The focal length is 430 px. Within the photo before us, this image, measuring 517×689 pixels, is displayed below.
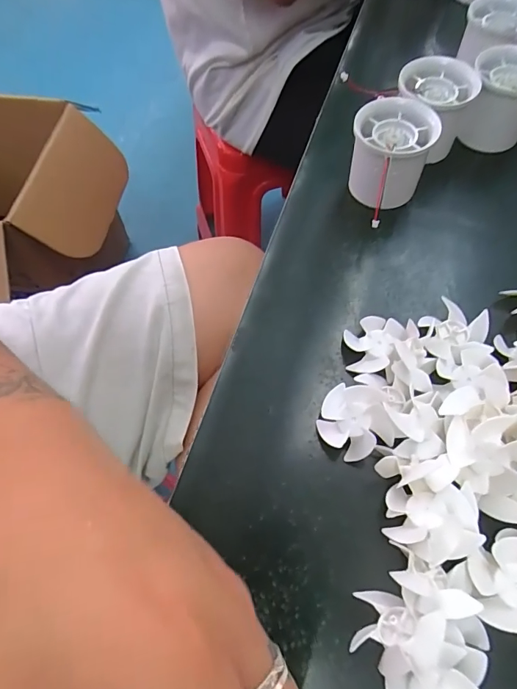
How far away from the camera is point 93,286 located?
0.406 metres

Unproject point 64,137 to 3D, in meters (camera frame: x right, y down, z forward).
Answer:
(-0.494, -0.526, 1.089)

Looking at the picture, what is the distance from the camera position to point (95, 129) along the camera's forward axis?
1.055 metres

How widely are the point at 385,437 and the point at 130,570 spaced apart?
0.155m

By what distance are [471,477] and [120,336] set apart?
0.938 feet

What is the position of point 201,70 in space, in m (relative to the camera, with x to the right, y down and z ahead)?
(-0.088, -0.426, 0.665)

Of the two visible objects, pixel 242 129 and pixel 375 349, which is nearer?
pixel 375 349

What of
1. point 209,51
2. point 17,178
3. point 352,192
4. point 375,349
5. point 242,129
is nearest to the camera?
point 375,349

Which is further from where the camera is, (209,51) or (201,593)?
(209,51)

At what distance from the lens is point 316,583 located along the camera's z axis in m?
0.217

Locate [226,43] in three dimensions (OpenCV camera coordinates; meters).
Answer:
(-0.045, -0.428, 0.609)

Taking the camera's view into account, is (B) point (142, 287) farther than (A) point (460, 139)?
Yes

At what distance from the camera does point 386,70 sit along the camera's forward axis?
41.5 cm

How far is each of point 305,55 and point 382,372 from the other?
1.849 ft

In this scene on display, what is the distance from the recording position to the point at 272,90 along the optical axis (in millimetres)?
659

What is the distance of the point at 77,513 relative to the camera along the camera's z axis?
0.126 metres

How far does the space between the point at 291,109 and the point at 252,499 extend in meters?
0.635

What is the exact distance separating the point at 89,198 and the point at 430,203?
4.132 ft

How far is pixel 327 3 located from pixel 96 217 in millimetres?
1029

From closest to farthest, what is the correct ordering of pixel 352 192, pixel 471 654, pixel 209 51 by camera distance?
1. pixel 471 654
2. pixel 352 192
3. pixel 209 51

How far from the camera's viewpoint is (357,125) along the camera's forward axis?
0.293m

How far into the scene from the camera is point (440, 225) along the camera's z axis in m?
0.328

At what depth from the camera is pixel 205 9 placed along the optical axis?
607 millimetres
